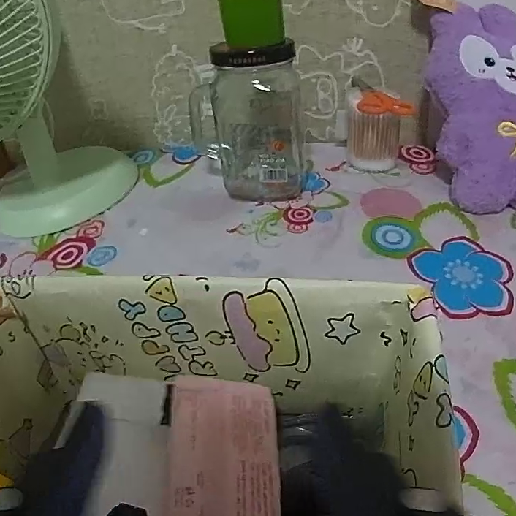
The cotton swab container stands 8.0 cm high.
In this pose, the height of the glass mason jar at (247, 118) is 13.2 cm.
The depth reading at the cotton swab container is 37.9 cm.
